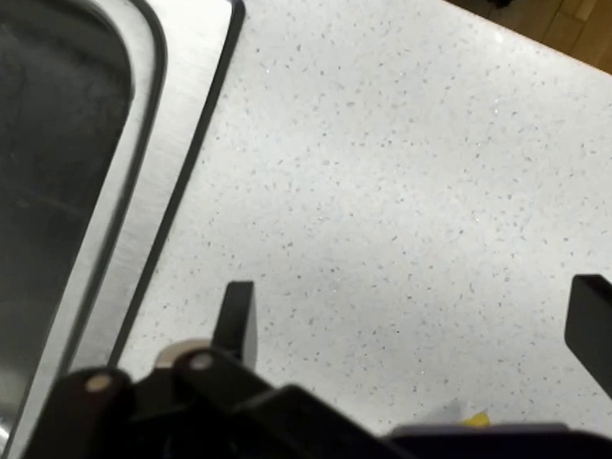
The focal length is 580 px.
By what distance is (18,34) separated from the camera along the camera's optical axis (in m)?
0.464

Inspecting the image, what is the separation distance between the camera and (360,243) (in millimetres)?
365

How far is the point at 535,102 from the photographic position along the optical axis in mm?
347

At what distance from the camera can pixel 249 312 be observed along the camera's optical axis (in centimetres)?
13.7

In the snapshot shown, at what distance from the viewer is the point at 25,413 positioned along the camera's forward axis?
397 mm

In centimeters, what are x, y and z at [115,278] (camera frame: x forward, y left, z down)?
(37.4, 12.3, 3.2)

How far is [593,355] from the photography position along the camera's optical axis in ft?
0.484

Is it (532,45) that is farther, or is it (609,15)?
(609,15)

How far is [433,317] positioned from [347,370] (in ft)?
0.214

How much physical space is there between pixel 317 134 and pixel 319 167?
0.020 meters

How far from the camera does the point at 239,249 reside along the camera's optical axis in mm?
371

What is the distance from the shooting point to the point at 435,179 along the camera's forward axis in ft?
1.169

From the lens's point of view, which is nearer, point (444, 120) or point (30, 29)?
point (444, 120)

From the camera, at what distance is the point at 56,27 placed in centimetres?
45.9

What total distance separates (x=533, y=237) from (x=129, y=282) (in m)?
0.255

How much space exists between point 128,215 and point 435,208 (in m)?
0.190

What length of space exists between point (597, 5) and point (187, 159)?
0.952 m

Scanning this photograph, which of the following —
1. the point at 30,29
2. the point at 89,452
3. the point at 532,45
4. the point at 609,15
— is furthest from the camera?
the point at 609,15

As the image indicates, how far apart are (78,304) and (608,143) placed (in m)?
0.343

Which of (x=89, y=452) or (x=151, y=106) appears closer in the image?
(x=89, y=452)

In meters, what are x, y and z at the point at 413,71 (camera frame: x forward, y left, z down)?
(0.348, -0.063, -0.093)

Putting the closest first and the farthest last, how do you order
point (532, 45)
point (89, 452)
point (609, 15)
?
point (89, 452) → point (532, 45) → point (609, 15)

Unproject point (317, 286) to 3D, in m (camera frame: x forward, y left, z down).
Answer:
(0.371, -0.007, 0.037)
